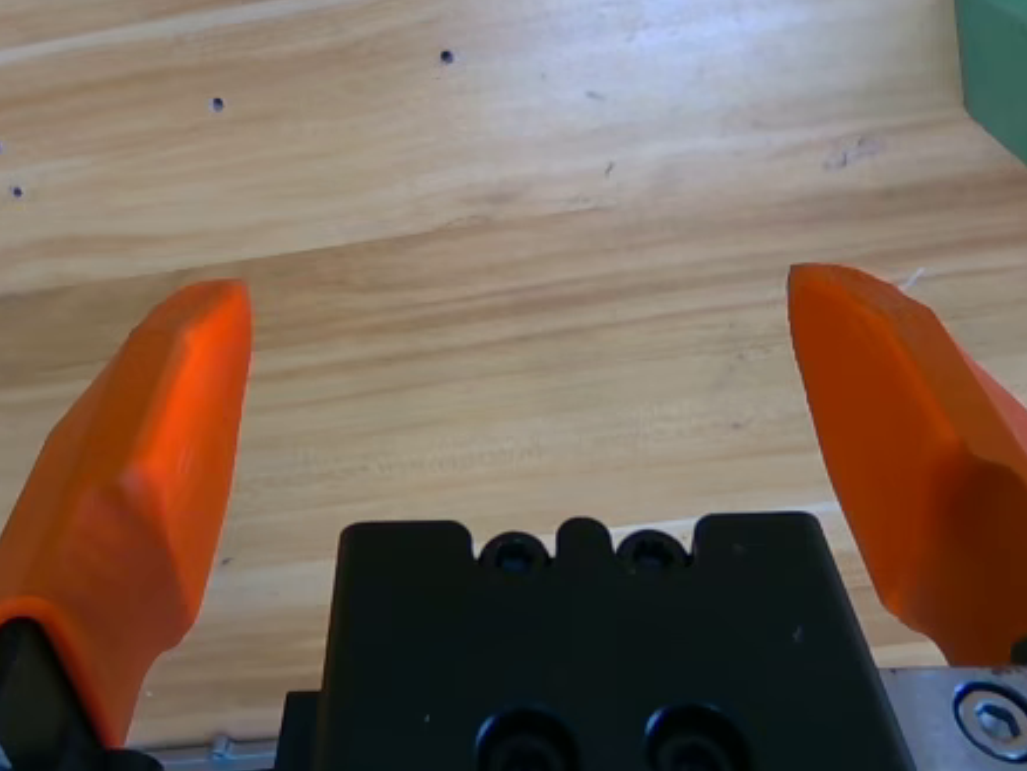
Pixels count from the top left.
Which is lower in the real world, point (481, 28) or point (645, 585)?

It's point (481, 28).

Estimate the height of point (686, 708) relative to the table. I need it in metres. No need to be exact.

Its height is 0.21 m.

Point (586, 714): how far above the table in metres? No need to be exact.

It's 0.21 m up.

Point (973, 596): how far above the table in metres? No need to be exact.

Its height is 0.18 m.

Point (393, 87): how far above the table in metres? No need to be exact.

It's 0.00 m up.

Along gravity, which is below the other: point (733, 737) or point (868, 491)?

Point (868, 491) is lower.

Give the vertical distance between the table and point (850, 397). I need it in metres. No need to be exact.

Its height is 0.16 m.

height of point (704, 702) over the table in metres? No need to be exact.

Its height is 0.21 m.

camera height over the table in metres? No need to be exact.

It's 0.25 m up.

